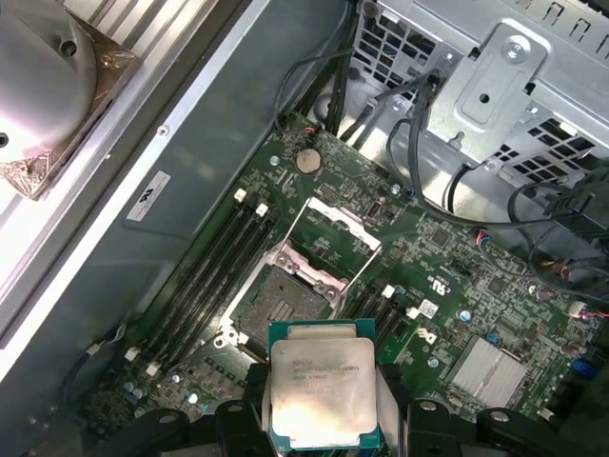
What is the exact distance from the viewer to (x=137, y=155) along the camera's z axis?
160 millimetres

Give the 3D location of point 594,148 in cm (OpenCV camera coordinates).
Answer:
(18.4, -5.3, 23.5)

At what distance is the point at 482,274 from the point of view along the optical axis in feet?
0.985

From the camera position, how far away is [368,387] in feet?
0.506

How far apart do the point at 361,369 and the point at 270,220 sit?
0.160 m

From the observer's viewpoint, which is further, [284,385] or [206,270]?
[206,270]

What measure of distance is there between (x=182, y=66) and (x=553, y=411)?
13.67 inches

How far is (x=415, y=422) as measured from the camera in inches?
3.99

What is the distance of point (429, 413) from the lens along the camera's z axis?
0.106 m

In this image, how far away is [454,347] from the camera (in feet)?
0.974

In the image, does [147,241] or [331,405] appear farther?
[147,241]

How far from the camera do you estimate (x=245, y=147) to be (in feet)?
0.940

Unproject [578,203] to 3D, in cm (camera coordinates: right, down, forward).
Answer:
(17.0, -1.8, 23.1)

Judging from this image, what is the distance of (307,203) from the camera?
12.08 inches

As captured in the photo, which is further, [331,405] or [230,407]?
[331,405]

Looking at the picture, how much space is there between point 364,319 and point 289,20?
17.0 cm

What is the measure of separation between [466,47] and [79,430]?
1.174ft

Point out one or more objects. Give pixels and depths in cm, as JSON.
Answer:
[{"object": "cpu", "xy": [322, 390], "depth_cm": 15.4}]
